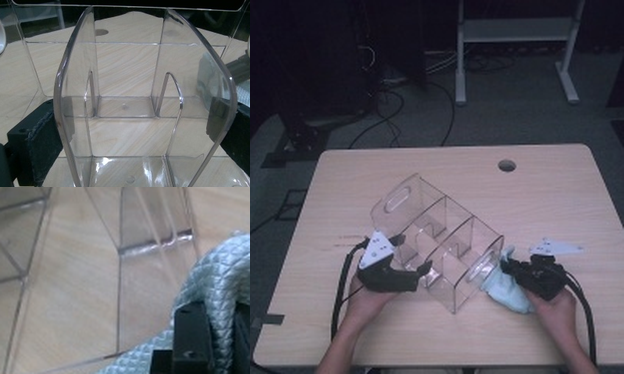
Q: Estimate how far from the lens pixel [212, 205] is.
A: 20.4 cm
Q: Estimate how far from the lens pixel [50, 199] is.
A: 27.5 cm
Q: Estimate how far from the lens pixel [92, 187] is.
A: 26.6 cm
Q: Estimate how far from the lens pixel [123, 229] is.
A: 21.7 cm
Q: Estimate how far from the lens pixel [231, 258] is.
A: 9.0 cm
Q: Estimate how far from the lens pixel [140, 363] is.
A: 10.5 cm
